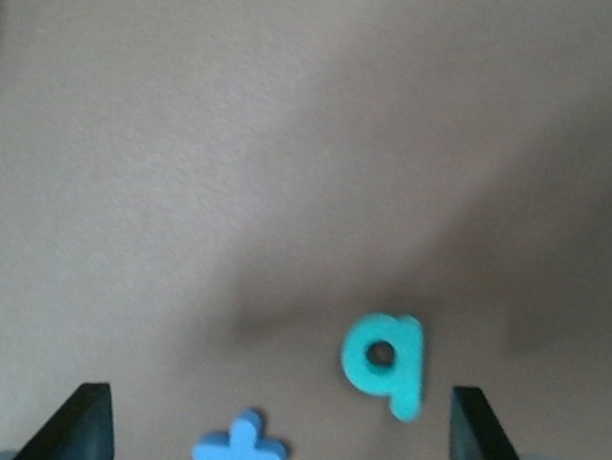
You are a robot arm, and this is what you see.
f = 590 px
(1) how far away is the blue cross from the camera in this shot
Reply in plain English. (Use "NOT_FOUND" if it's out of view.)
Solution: That's 0.198 meters.
